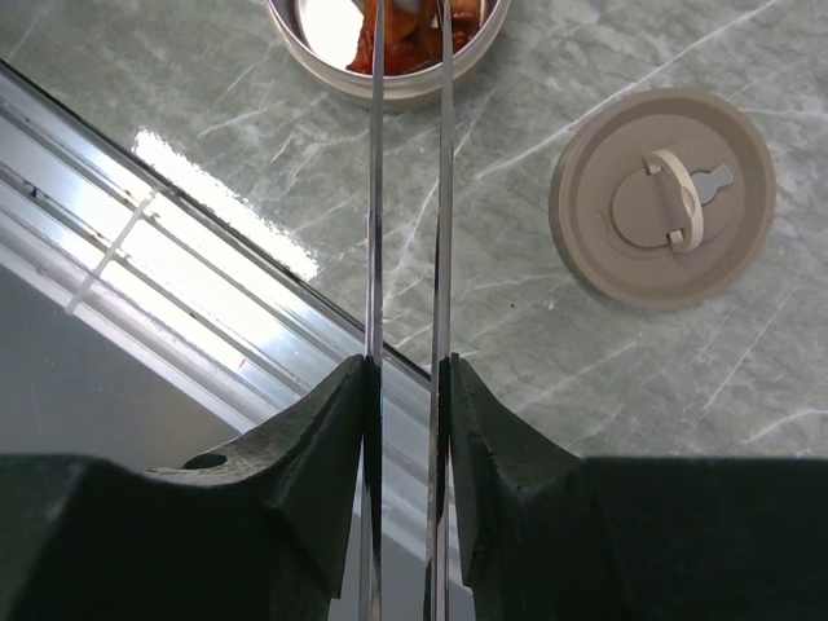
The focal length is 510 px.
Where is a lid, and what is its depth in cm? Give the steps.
Position in the image: (663, 197)
Endpoints: (613, 296), (713, 96)
Size in the image = √((713 − 613)² + (296 − 96)²) = 224 px
Real size ≈ 11.3 cm
Depth = focal length × real size ÷ size in the image = 510 × 11.3 ÷ 224 = 25.7 cm
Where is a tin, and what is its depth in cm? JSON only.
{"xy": [388, 88], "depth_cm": 23.4}
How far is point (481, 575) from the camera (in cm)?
6.3
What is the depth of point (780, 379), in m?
0.298
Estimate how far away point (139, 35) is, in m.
0.271
